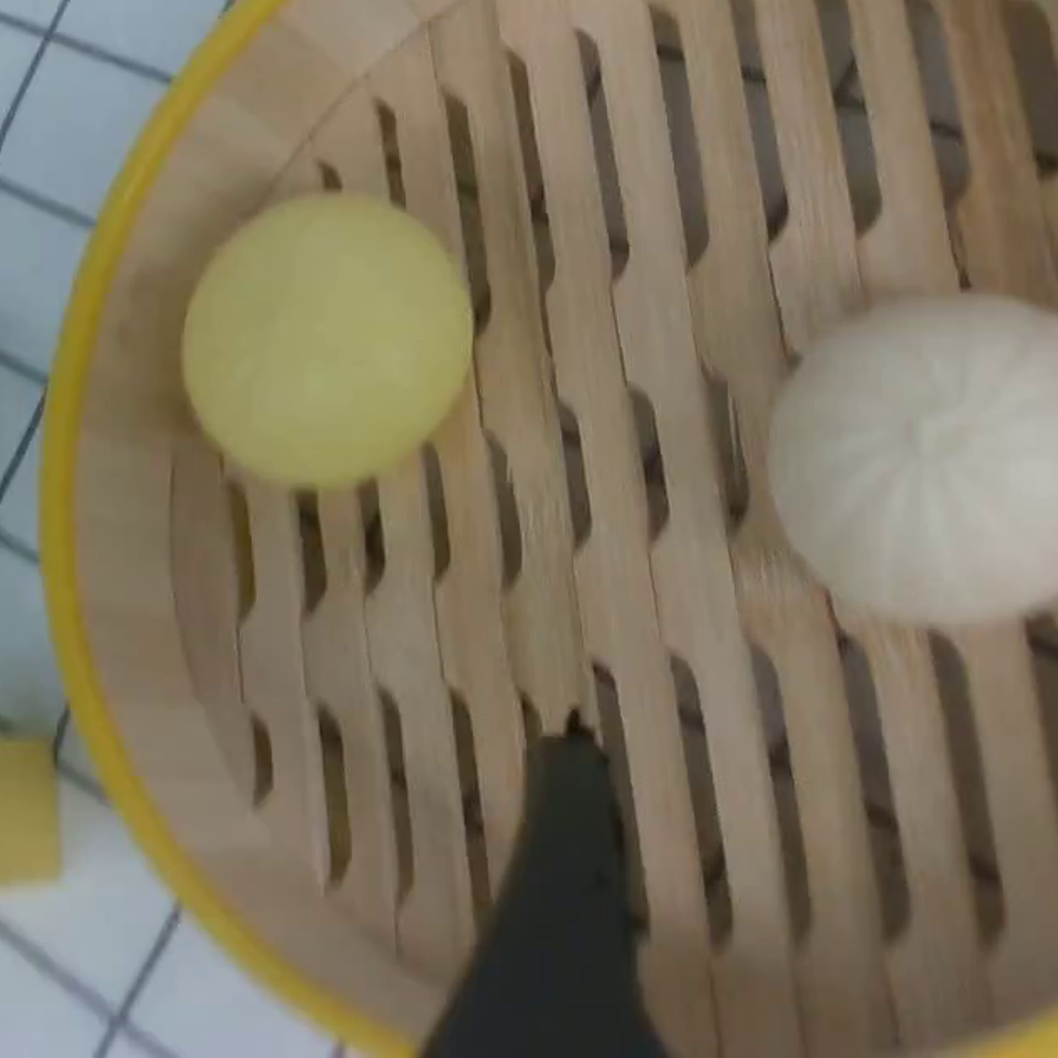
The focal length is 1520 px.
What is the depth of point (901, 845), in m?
0.245
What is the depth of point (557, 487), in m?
0.275
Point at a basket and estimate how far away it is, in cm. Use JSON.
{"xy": [669, 62], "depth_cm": 27.7}
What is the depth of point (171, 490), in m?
0.299
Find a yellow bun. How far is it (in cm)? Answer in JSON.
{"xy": [327, 331], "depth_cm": 26.1}
